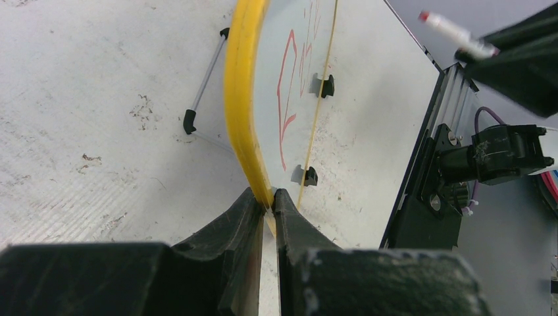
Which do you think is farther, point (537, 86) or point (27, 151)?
point (27, 151)

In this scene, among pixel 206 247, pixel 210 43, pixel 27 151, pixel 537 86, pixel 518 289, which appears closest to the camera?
pixel 206 247

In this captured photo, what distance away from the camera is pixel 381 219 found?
0.427m

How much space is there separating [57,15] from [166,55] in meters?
0.098

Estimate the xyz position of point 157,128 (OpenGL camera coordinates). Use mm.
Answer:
(-121, 34, -287)

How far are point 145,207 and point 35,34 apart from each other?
18.1 centimetres

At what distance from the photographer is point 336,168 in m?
0.403

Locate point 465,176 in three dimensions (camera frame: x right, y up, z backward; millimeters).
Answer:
(318, -25, -477)

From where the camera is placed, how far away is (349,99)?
45.1cm

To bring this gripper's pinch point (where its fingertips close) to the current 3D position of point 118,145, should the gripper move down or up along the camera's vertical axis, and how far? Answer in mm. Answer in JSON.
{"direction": "up", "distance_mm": 32}

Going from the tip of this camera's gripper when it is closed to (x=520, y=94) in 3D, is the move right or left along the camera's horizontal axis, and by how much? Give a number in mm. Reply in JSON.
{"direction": "right", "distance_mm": 187}

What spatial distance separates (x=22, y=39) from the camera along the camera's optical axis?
24.5cm

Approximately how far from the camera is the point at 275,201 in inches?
4.97

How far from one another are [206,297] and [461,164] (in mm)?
532

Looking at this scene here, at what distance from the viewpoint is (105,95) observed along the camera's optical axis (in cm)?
26.9

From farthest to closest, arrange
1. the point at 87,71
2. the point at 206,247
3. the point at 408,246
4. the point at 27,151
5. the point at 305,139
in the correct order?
the point at 408,246, the point at 305,139, the point at 87,71, the point at 27,151, the point at 206,247

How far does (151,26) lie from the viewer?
1.008 ft

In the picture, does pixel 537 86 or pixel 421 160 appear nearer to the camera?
pixel 537 86

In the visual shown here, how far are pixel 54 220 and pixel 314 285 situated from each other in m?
0.274

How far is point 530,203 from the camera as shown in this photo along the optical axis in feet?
2.365

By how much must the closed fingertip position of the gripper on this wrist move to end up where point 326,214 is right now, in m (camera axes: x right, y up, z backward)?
(0.070, -0.053, -0.226)

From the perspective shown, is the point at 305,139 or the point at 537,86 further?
the point at 305,139

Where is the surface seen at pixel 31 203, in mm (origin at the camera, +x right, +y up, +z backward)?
(-196, -34, -224)

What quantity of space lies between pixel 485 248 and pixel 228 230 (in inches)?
25.80

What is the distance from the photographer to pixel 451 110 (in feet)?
1.982

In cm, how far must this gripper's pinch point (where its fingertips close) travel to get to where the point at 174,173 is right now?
16.9

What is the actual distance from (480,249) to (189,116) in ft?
1.936
